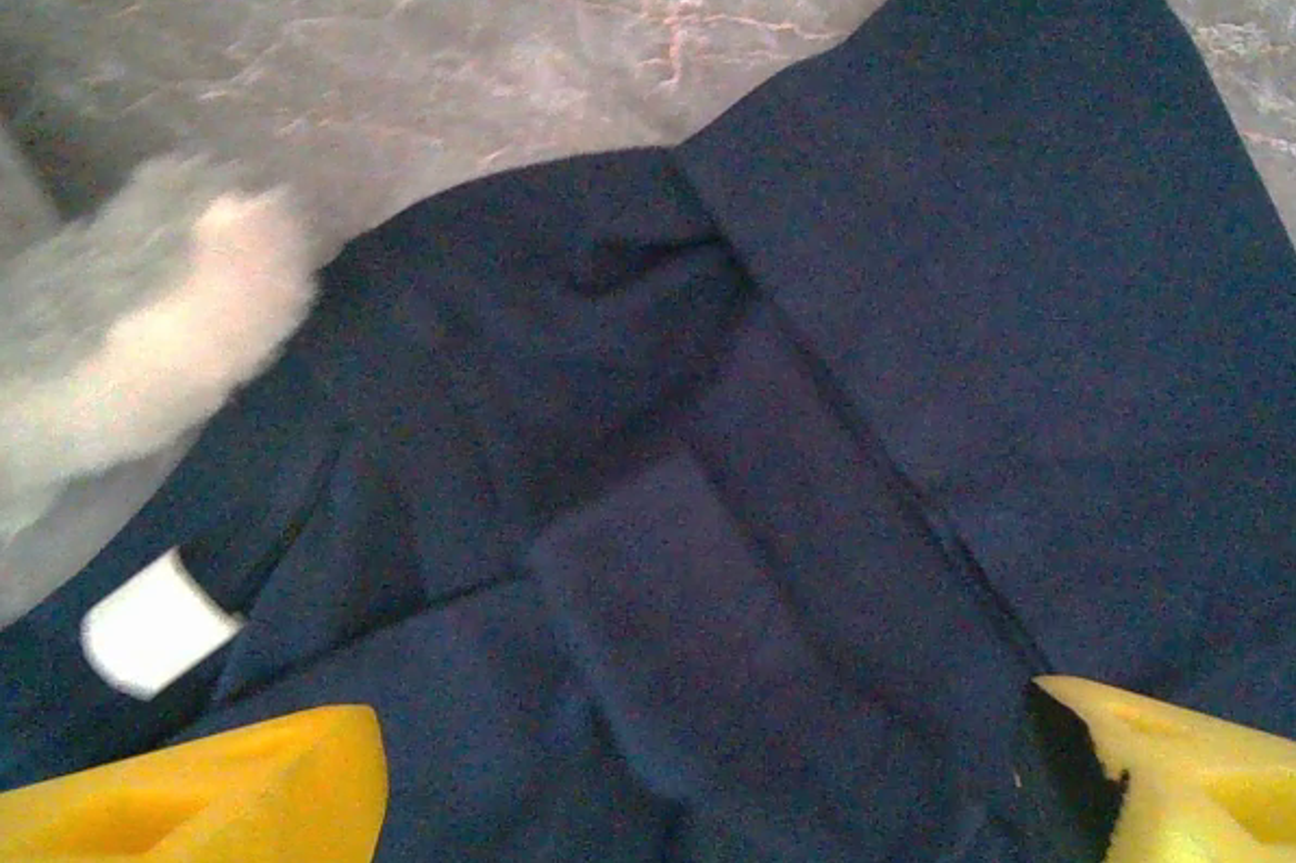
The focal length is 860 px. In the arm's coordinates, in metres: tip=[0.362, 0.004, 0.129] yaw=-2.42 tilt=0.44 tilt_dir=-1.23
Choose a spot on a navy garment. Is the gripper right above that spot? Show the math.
Navy garment: at (692, 481)
Spot straight below the gripper: (618, 531)
Error right in the image ≈ 0.018 m
Error up in the image ≈ 0.012 m
Image right, in the arm's axes = (cos(yaw), sin(yaw)) = (cos(-2.42), sin(-2.42)) = (-0.751, -0.661)
Image up, in the arm's axes = (-sin(yaw), cos(yaw)) = (0.661, -0.751)
Move = error right × image right + error up × image up = 0.018 × (-0.751, -0.661) + 0.012 × (0.661, -0.751) = (-0.006, -0.021) m
Target = tip + move = (0.362, 0.004) + (-0.006, -0.021) = (0.356, -0.017) m
Distance to move = √((-0.006)² + (-0.021)²) = 0.022 m
Lined up (within 0.02 m)? 0.022 ≥ 0.02, so no
